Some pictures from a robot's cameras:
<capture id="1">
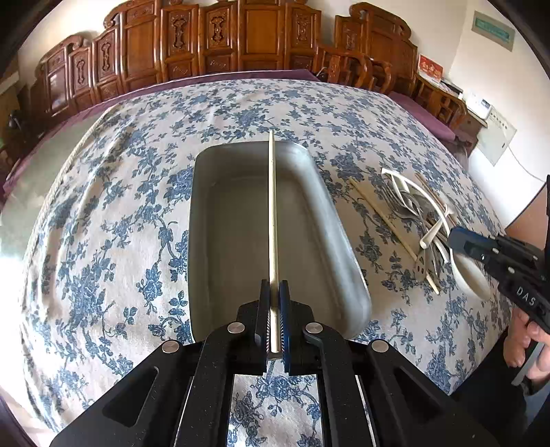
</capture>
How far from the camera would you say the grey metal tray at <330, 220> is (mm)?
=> 185 millimetres
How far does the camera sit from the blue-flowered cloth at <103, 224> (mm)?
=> 209 millimetres
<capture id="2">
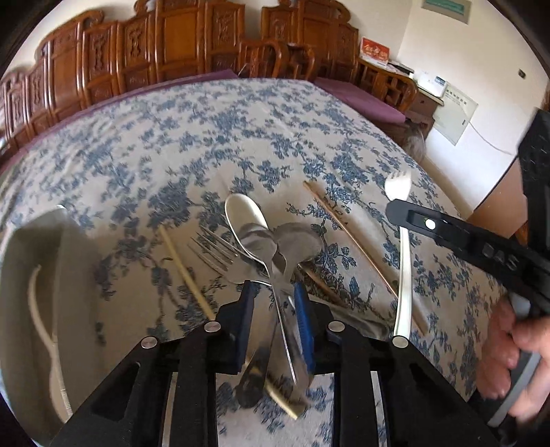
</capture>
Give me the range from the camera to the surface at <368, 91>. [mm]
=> 1063 millimetres
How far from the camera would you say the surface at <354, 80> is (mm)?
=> 1113 millimetres
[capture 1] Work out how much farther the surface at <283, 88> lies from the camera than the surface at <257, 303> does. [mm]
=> 374 millimetres
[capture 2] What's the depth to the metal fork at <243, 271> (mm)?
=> 168 millimetres
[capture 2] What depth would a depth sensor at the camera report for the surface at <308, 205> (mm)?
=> 220 millimetres
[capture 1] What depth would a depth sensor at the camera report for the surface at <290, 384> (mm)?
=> 143 millimetres
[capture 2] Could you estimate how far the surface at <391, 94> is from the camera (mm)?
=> 935 millimetres
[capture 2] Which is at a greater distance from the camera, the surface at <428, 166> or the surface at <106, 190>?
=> the surface at <428, 166>
